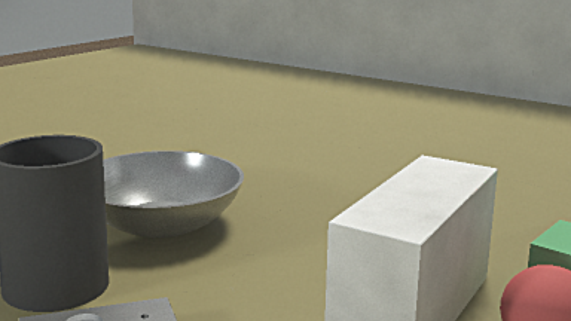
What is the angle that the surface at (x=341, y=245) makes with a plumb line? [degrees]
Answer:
0 deg.
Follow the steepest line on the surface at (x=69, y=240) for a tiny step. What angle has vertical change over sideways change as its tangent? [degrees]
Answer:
90 deg.
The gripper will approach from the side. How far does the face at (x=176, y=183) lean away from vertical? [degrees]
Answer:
44 deg.
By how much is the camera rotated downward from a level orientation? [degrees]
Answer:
18 deg.
